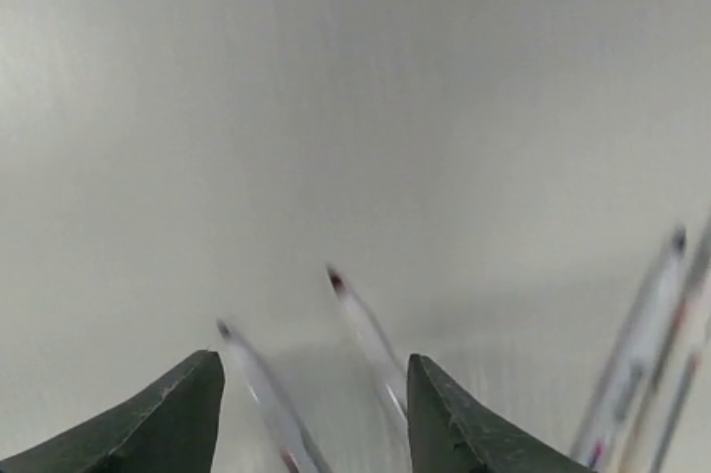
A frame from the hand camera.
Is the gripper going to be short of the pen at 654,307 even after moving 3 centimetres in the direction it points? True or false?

True.

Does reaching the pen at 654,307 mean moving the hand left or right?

Right.

